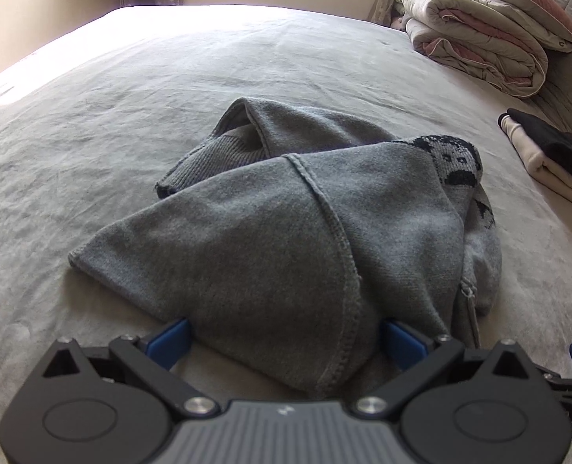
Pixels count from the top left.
<question>Distance of the surface at (355,23) from the lens? Tell me briefly.</question>
<answer>Somewhere near 93.0 cm.</answer>
<question>distance camera the surface at (101,130)
Tell me briefly.</question>
<answer>Approximately 26.1 cm.</answer>
<question>Give me the depth of the surface at (214,103). Tell me briefly.</question>
<answer>Estimated at 30.8 cm.</answer>
<question>Find the distance between the surface at (406,381) and the surface at (421,145). Tell me briefly.</question>
<answer>approx 19.9 cm</answer>
